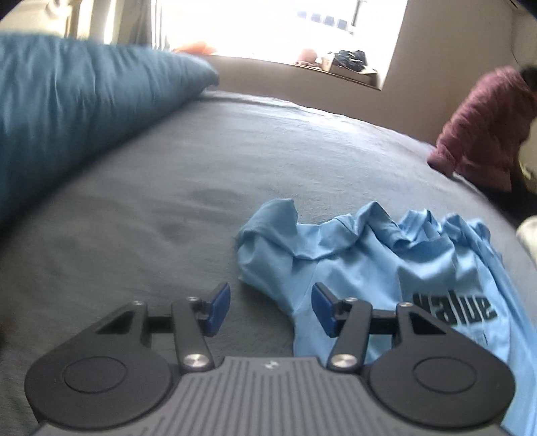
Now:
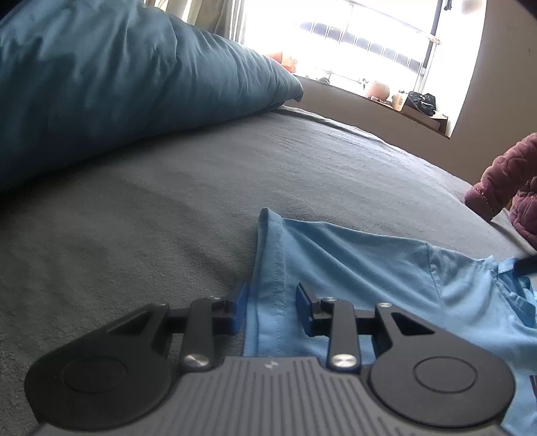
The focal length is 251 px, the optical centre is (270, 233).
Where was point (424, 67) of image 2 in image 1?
[352, 25]
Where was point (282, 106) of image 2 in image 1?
[202, 93]
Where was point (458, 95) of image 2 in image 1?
[386, 48]
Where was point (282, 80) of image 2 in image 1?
[193, 74]
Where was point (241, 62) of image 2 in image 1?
[152, 72]
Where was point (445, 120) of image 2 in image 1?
[375, 73]
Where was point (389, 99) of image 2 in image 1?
[318, 60]
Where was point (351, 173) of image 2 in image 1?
[249, 148]
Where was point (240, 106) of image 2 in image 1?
[157, 110]
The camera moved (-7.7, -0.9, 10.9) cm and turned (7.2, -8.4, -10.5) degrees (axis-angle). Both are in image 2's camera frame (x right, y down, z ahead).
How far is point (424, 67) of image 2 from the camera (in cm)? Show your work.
Match in image 1: (352, 25)
Lens distortion: too large to triangulate
Depth by eye ≈ 154.4 cm
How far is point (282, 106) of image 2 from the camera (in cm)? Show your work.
Match in image 1: (202, 93)
Lens distortion: too large to triangulate
Depth by eye ≈ 72.8 cm
